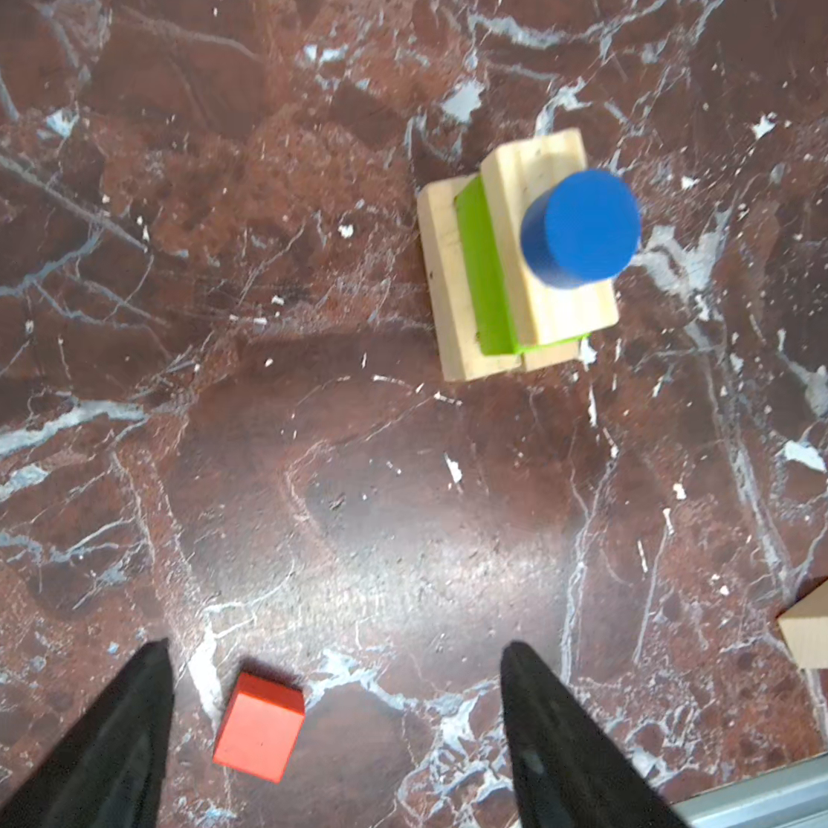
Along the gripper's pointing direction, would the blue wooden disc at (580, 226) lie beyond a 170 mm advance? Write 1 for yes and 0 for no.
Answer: 0
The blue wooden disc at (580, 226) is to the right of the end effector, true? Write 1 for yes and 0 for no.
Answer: 1
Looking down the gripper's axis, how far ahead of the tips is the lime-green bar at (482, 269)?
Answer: 12.4 cm.
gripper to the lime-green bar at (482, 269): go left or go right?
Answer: Right.
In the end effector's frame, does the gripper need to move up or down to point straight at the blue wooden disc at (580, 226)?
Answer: Up.
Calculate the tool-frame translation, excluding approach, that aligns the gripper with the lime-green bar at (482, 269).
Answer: Right 5.5 cm; up 4.1 cm.
